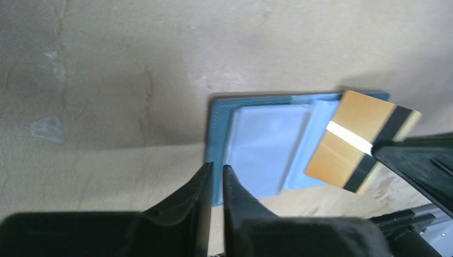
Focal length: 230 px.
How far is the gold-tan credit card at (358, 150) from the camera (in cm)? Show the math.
Real span ≈ 8.2 cm
Opposite edges: (341, 187), (384, 100)
Span in the image = √((384 − 341)² + (187 − 100)²) = 97 px
Depth = focal length × real span / span in the image = 230 × 8.2 / 97 = 19.4 cm
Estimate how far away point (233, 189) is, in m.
0.098
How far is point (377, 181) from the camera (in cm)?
30.2
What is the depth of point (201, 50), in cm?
12.6
